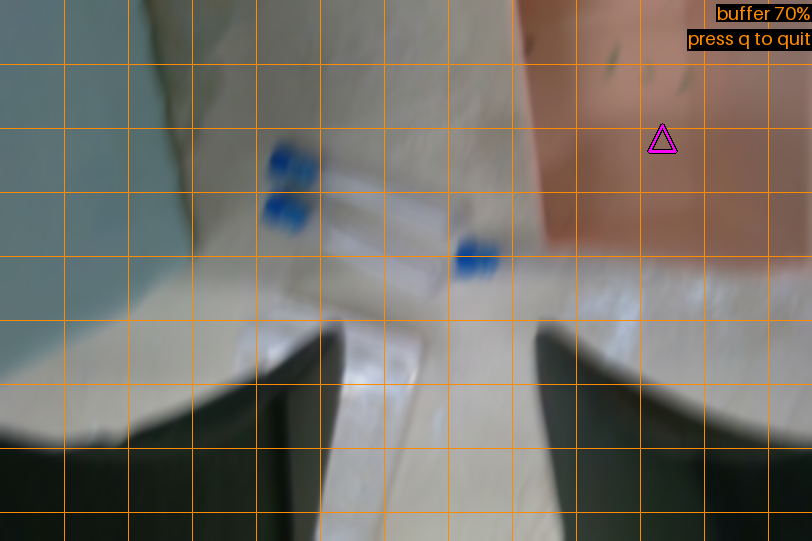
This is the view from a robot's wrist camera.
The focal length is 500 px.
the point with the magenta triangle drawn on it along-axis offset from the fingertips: 82 millimetres
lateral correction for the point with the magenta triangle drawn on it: right
